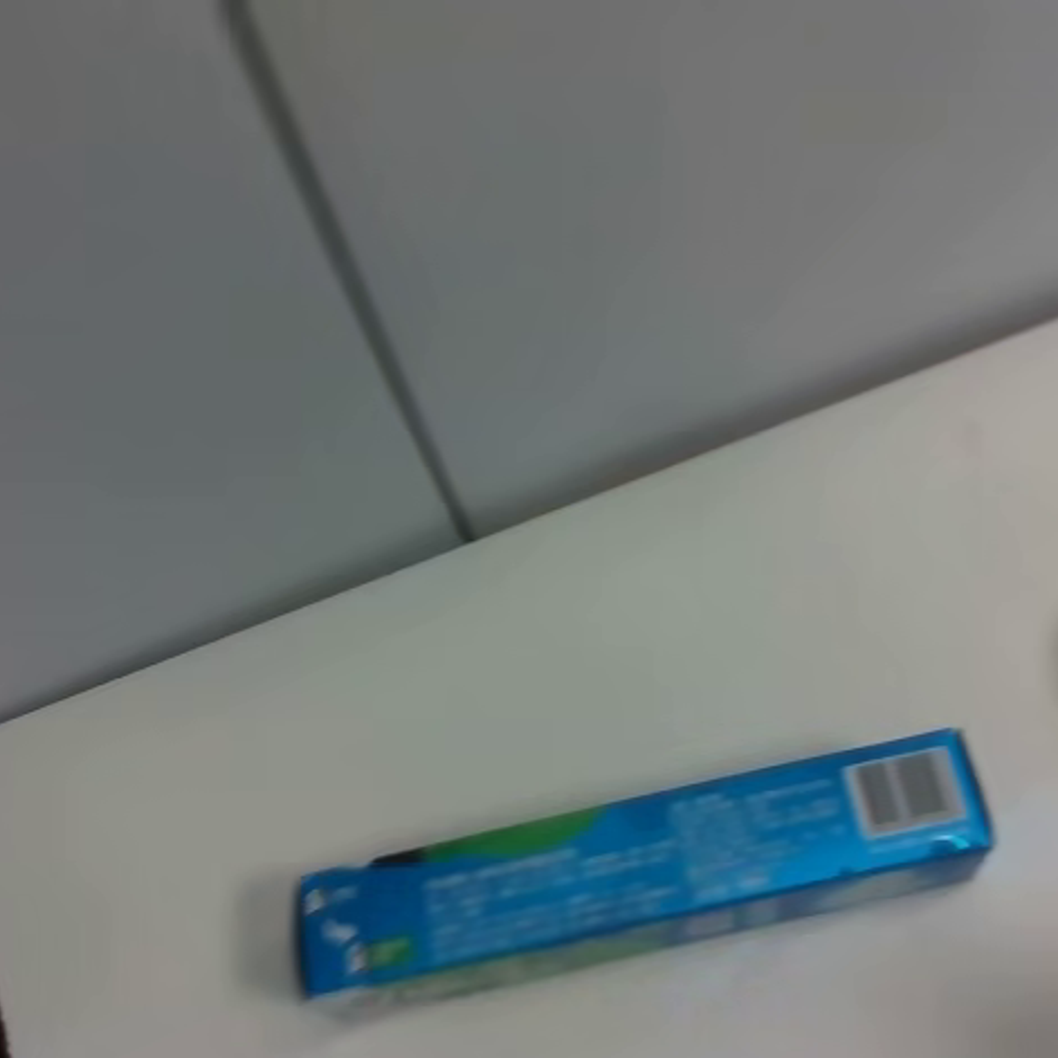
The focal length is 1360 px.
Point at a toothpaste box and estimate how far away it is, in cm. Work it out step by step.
Location: (641, 859)
Opposite edges: (296, 953), (982, 798)
Apparent span = √((982 − 296)² + (953 − 798)²) = 703 px
Real span ≈ 23.1 cm
Depth = focal length × real span ÷ apparent span = 1360 × 23.1 ÷ 703 = 44.7 cm
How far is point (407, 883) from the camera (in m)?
0.463
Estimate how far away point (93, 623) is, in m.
0.529
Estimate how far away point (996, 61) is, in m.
0.446
